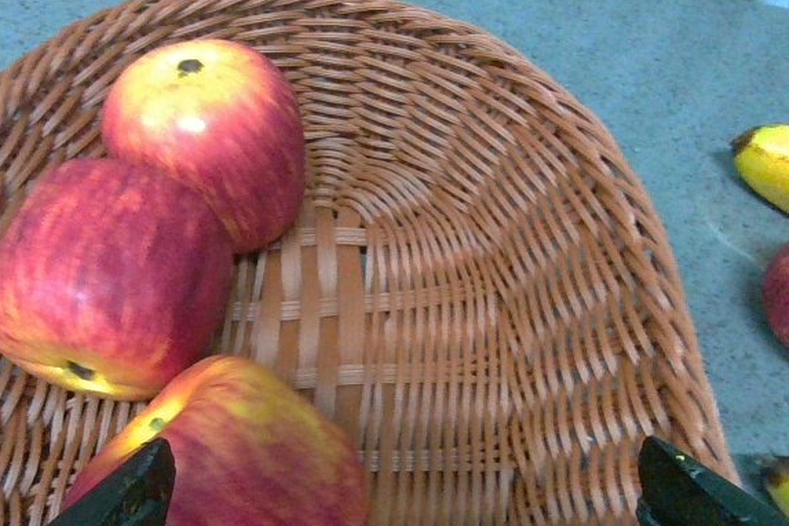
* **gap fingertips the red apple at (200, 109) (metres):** 0.13
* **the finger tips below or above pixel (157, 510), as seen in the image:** above
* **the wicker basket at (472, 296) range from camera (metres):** 0.23
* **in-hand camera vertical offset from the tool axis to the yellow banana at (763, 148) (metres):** 0.01 up
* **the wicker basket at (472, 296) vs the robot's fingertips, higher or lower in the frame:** higher
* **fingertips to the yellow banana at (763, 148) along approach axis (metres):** 0.21
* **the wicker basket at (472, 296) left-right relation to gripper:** right
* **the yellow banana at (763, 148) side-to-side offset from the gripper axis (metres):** 0.20 right
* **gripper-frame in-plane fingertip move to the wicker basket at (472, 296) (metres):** 0.04 right, 0.03 down
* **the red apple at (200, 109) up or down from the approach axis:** up
